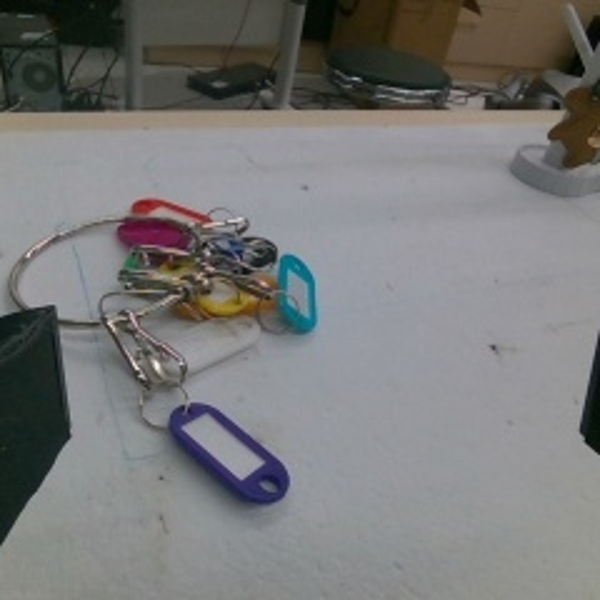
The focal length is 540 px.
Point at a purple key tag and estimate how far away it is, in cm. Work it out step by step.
Location: (223, 448)
Opposite edges: (175, 409), (281, 497)
Apparent size = sqrt((281 - 175)**2 + (497 - 409)**2) = 138 px
True size ~ 4.8 cm
Depth = focal length * true size / apparent size = 540 * 4.8 / 138 = 18.8 cm
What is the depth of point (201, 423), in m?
0.192
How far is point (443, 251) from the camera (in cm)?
31.2
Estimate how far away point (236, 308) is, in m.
0.233
